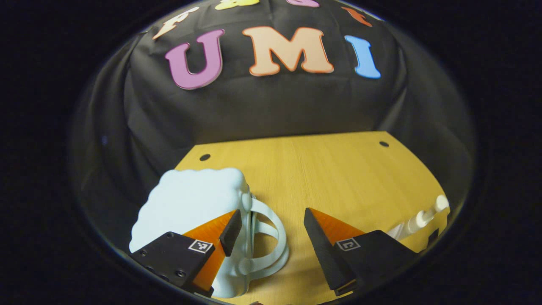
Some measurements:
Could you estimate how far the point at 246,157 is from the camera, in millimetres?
555
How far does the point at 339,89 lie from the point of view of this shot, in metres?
0.425
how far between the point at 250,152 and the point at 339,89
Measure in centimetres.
48.7
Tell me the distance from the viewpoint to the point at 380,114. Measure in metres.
0.461
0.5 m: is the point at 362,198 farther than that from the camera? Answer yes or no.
no
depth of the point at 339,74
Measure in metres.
0.385
